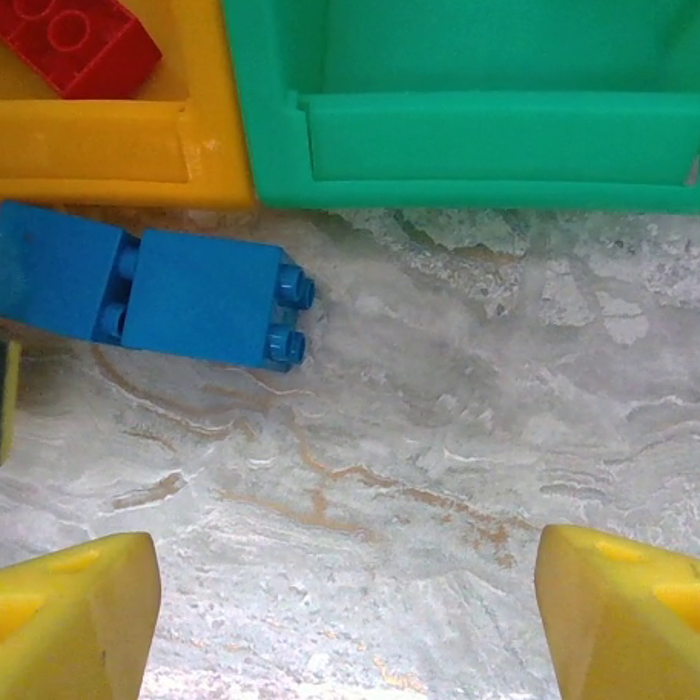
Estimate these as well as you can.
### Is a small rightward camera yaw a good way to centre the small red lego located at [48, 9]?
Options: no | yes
no

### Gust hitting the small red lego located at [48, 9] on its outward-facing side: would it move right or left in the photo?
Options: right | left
right

